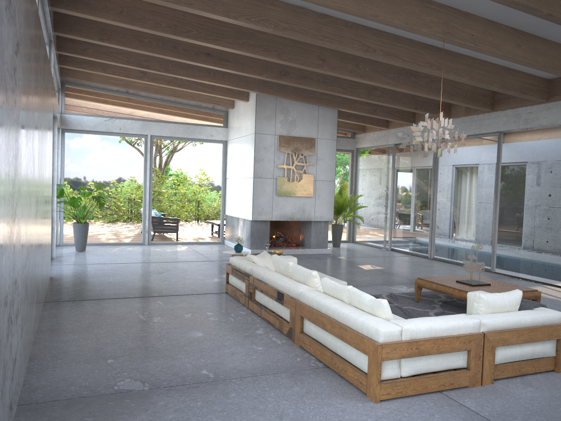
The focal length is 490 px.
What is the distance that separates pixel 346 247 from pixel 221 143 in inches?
168

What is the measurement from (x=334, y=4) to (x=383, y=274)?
507 cm

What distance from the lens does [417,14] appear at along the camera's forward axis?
5738 millimetres

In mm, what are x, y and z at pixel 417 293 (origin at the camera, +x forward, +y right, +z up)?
(6586, 1853, -1125)

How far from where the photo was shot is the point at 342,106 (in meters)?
10.7

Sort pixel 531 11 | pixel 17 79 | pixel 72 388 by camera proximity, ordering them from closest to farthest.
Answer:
1. pixel 17 79
2. pixel 72 388
3. pixel 531 11

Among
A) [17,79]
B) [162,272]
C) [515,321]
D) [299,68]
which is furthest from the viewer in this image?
[299,68]

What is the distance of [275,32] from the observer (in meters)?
6.37

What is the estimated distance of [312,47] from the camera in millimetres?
7810

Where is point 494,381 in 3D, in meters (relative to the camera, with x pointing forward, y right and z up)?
(3.90, 1.72, -1.38)

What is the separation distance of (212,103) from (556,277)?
8425mm

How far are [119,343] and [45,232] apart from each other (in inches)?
91.5

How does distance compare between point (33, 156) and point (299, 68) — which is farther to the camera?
point (299, 68)

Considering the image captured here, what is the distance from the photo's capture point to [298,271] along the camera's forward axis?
5.12m

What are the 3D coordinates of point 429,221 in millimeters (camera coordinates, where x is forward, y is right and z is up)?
(11245, 3455, -247)

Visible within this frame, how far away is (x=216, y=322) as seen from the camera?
17.5 feet

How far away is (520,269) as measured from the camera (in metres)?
10.5

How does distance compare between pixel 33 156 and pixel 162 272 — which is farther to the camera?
pixel 162 272

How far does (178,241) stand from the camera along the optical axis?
12.3m

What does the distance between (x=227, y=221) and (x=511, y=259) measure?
7257 mm

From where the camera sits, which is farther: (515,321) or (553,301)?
(553,301)

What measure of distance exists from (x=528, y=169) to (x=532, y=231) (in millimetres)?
1724

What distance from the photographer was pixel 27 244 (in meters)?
3.69
